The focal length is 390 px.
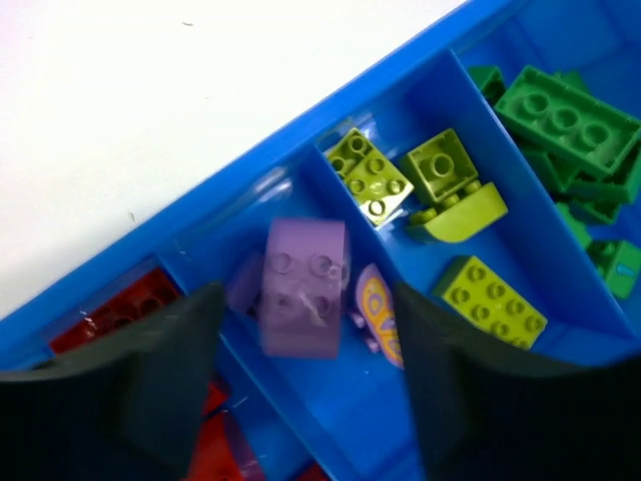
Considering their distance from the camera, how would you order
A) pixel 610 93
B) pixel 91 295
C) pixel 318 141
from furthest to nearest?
pixel 610 93 > pixel 318 141 > pixel 91 295

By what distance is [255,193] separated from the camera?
0.656 ft

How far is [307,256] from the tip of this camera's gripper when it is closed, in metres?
0.027

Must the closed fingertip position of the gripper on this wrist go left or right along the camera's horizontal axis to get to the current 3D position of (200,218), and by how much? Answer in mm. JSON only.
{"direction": "left", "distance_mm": 39}

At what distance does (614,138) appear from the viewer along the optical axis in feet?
0.627

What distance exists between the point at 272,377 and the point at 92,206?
0.134 metres

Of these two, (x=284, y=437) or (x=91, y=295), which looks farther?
(x=284, y=437)

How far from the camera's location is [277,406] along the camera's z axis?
18.5cm

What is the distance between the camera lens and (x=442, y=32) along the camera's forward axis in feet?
0.515

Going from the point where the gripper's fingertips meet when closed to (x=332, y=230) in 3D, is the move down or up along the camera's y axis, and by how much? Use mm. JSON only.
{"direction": "up", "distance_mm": 23}

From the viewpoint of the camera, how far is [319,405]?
22.8cm

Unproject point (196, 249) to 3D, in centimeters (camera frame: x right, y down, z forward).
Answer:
(-7.0, 0.4, 21.5)

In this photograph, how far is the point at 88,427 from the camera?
0.065m

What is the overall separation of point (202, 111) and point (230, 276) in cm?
9.4

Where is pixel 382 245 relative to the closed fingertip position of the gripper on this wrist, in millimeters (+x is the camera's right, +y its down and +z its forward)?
(35, -16, 44)

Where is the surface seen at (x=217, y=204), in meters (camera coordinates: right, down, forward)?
(-0.039, -0.013, 0.142)

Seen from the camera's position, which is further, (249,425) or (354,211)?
(249,425)

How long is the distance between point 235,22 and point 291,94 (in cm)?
5.2

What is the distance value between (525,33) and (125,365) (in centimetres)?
24.5

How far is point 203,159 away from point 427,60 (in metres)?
0.129

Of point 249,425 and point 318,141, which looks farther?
point 249,425

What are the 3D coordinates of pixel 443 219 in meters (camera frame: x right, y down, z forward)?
(0.063, -0.011, 0.209)

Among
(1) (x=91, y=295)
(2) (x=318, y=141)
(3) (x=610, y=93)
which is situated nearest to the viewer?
(1) (x=91, y=295)

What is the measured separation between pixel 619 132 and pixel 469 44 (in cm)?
8.7

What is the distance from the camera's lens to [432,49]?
157 millimetres

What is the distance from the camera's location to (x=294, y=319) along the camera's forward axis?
173 millimetres

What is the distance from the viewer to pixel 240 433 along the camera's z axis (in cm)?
20.8
